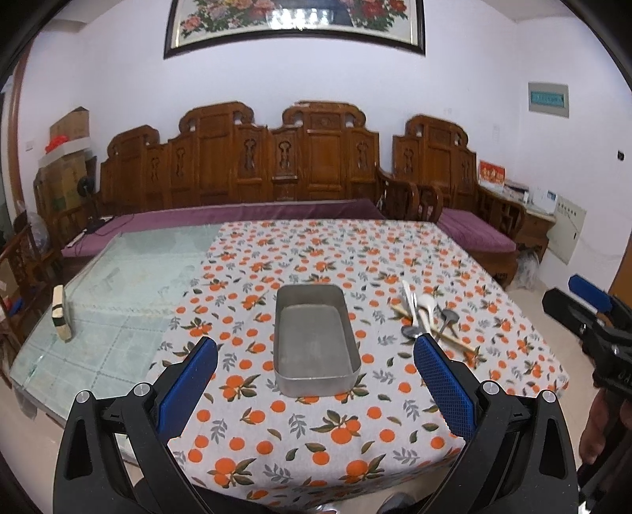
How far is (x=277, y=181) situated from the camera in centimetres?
141.8

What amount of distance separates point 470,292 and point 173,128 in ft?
6.096

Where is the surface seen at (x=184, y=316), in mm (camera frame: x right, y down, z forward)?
(-272, 98, 446)

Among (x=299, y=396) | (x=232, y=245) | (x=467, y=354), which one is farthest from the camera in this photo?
(x=232, y=245)

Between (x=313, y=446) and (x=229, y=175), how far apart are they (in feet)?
4.908

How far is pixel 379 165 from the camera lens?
1.406 m

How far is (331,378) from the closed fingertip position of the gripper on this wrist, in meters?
0.198

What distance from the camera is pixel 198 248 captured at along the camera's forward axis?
0.696 meters

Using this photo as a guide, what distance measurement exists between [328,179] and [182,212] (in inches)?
36.74

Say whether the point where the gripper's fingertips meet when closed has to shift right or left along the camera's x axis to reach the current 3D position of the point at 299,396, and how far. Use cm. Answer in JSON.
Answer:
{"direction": "left", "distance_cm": 2.3}

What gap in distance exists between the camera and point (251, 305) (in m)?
0.488

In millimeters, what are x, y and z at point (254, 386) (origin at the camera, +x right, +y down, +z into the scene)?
(-93, 178, 329)

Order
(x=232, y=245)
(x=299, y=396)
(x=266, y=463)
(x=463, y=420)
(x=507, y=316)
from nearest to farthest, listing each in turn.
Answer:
(x=463, y=420) < (x=266, y=463) < (x=299, y=396) < (x=507, y=316) < (x=232, y=245)

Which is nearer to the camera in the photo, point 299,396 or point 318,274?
point 299,396

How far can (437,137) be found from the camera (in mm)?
1356

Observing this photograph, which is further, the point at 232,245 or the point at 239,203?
the point at 239,203

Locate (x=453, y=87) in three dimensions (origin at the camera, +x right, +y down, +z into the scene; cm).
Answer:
(100.5, -132.2, 118.3)

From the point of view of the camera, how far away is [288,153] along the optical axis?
1.373 metres

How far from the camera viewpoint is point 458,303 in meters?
0.500

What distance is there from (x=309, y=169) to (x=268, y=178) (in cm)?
25.7

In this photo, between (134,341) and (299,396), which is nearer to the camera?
(299,396)

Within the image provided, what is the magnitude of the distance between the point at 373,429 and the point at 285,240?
58.6 cm

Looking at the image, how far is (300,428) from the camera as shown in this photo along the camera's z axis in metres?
0.277

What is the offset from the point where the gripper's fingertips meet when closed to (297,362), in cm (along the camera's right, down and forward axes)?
(-2.9, 11.7, 24.2)

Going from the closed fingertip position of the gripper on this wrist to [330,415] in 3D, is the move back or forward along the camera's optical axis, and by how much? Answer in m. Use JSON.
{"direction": "forward", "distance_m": 0.164}

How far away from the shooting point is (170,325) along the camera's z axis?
419 millimetres

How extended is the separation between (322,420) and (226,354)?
0.195 metres
